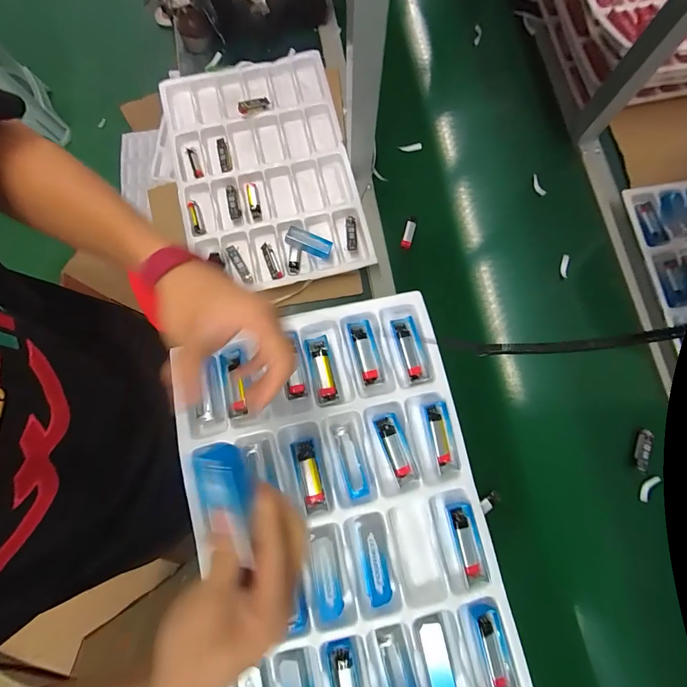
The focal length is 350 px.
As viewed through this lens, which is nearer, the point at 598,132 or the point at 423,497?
the point at 423,497

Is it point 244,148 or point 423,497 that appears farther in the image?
point 244,148

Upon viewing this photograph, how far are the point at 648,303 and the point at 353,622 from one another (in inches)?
26.18

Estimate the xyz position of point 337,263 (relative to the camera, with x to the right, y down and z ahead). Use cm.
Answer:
(-1.0, -14.1, 62.1)

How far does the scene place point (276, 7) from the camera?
2.292 ft

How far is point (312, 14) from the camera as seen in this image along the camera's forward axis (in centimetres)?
72.0

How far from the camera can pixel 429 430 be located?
0.412m

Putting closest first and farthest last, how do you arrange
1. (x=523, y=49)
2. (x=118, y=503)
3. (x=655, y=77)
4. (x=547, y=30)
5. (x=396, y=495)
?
(x=118, y=503), (x=396, y=495), (x=655, y=77), (x=547, y=30), (x=523, y=49)

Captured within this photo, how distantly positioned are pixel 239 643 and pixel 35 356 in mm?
249

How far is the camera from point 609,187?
64.4cm

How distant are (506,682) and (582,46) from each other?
97.6cm

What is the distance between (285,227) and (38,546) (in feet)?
1.713

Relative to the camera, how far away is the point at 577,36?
65.2 cm

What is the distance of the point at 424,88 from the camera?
0.672 metres

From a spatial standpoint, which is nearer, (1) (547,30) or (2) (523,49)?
(1) (547,30)

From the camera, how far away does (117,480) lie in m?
0.345

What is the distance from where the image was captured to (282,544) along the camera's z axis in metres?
0.235

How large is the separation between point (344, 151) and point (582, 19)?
492mm

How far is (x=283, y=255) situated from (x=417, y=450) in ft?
1.290

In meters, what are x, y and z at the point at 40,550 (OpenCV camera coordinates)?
(-0.244, 0.166, 0.283)

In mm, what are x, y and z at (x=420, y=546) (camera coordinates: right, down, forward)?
(87, 229, 397)

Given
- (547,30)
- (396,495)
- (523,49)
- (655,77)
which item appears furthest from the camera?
(523,49)

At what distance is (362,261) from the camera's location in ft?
1.977
